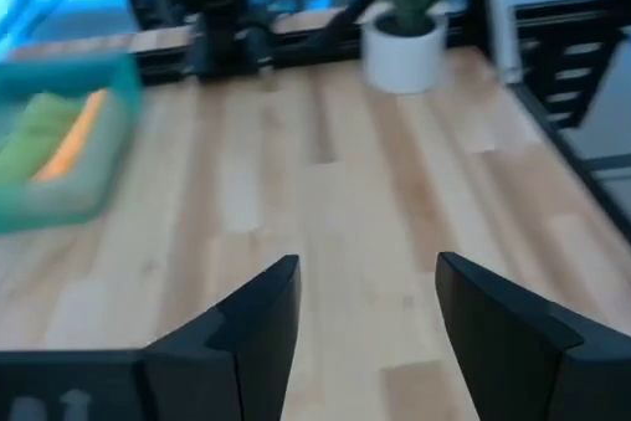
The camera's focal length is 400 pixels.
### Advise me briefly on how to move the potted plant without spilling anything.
Grip the pot gently, keep it upright.

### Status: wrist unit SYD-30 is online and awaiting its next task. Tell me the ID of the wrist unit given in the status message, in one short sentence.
The wrist unit's ID is SYD-30.

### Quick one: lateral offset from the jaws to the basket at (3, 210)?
Best guess: 31.9 cm left.

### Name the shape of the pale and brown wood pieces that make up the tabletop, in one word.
Rectangular

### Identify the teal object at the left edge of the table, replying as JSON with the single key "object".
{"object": "bin"}

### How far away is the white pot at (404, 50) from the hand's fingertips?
That's about 43.1 cm.

